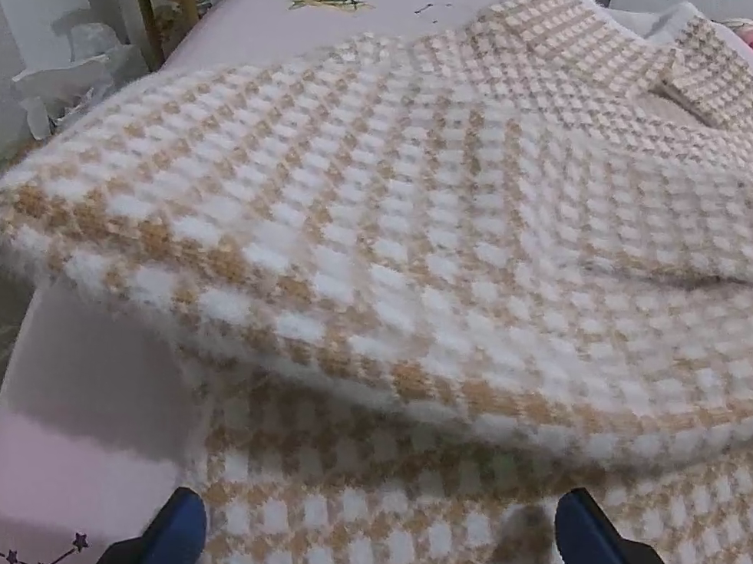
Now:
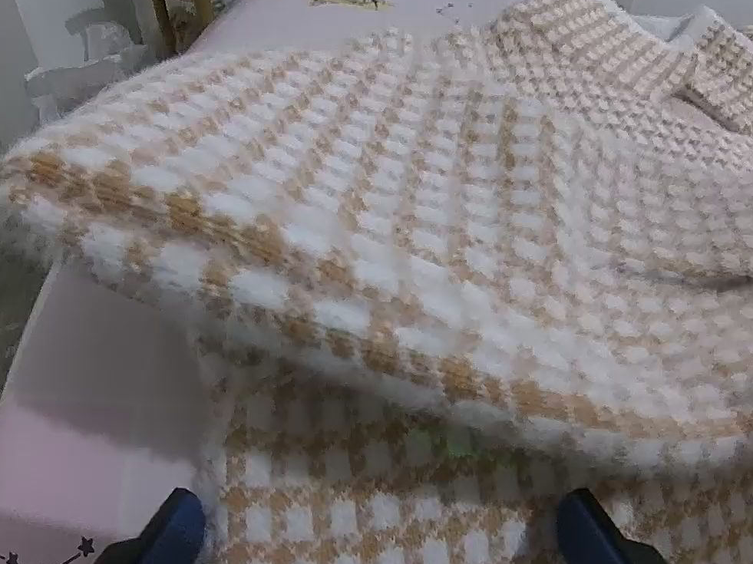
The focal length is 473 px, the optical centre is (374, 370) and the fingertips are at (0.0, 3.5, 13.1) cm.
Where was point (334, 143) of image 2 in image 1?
[303, 156]
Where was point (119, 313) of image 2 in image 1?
[105, 323]
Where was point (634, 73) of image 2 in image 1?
[609, 71]
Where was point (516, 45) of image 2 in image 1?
[491, 46]
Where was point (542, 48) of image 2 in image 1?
[517, 48]
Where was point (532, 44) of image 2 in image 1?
[507, 44]
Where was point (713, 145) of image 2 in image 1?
[688, 141]
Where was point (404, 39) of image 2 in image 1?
[379, 43]
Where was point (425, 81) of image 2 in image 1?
[395, 89]
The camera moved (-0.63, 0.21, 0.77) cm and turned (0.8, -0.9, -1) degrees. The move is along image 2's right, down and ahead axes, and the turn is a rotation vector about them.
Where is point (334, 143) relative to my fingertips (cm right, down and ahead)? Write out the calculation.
In image 1: (303, 156)
Lens distortion: too large to triangulate
Estimated depth ≈ 11.2 cm
Right of the camera ≈ -1.0 cm
Down from the camera ≈ -5.9 cm
Offset = (right, down, depth) − fingertips = (-1.0, -5.9, 11.2) − (0.0, 3.5, 13.1) = (-1.0, -9.4, -1.9) cm
If I closed now, would that point be between the fingertips? no
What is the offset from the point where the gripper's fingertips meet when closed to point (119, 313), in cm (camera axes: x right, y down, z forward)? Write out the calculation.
In image 1: (105, 323)
Lens distortion: too large to triangulate
Estimated depth ≈ 13.8 cm
Right of the camera ≈ -8.3 cm
Down from the camera ≈ -1.9 cm
Offset = (right, down, depth) − fingertips = (-8.3, -1.9, 13.8) − (0.0, 3.5, 13.1) = (-8.3, -5.4, 0.7) cm
If I closed now, would that point be between the fingertips? no
